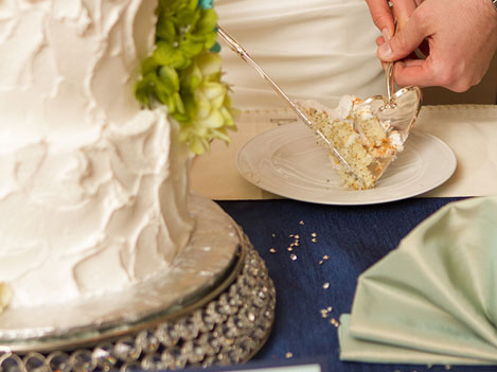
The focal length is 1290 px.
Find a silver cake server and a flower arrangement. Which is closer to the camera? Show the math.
Silver cake server: at (284, 95), depth ≈ 116.0 cm
Flower arrangement: at (189, 68), depth ≈ 91.4 cm
Comparison: 91.4 < 116.0
Closer to the camera: flower arrangement
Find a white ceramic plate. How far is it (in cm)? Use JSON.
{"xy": [319, 178], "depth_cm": 115.8}
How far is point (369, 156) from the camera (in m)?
1.132
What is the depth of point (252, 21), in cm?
147.1
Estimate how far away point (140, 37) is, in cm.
89.2
